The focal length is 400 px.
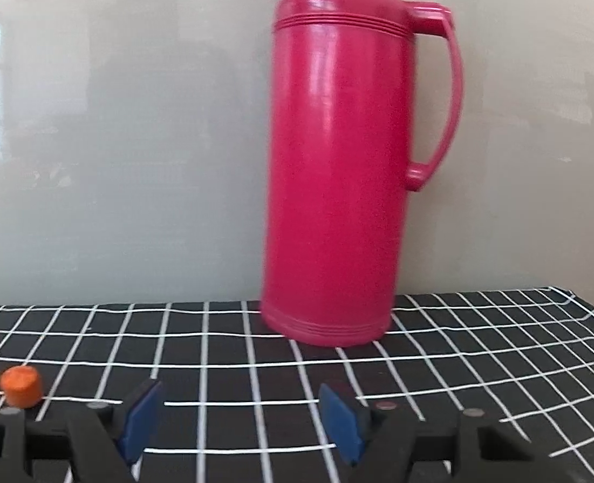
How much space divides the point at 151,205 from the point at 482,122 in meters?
0.412

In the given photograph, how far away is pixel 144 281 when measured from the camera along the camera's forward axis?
0.425 meters

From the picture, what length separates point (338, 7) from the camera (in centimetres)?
28.3

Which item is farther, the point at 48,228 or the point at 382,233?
the point at 48,228

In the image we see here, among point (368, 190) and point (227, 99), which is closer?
point (368, 190)

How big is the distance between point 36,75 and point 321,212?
0.334 meters

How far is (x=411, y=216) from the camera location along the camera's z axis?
0.473 meters

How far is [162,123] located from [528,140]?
47.1 cm

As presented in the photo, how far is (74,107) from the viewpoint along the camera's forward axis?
14.16 inches

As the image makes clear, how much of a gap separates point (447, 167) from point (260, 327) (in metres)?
0.296

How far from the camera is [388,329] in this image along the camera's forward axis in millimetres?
389

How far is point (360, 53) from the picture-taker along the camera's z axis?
29.5cm

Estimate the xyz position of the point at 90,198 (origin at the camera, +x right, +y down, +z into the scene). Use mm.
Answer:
(-218, -51, 389)

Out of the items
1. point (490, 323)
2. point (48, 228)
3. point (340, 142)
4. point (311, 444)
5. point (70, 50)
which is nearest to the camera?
point (311, 444)

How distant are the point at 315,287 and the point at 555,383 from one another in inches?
9.97

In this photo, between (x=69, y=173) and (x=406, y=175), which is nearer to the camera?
(x=406, y=175)

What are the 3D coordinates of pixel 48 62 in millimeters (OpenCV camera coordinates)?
(-254, -202, 339)

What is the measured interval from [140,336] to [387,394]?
0.220 metres

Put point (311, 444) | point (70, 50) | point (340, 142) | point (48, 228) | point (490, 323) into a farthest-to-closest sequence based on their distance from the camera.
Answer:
point (490, 323)
point (48, 228)
point (70, 50)
point (340, 142)
point (311, 444)

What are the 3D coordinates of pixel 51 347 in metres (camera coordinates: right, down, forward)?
(-0.218, 0.091, 0.300)

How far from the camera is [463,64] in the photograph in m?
0.435

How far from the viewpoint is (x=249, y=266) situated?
0.447 meters

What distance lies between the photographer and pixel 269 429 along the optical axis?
0.803 feet
